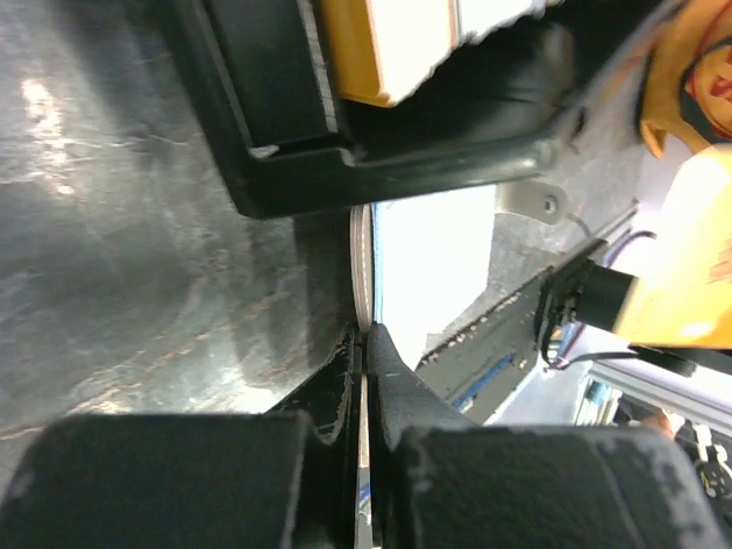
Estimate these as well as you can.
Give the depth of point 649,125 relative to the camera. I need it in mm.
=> around 500 millimetres
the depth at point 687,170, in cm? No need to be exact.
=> around 13 centimetres
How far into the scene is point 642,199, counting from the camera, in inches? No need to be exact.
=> around 27 inches
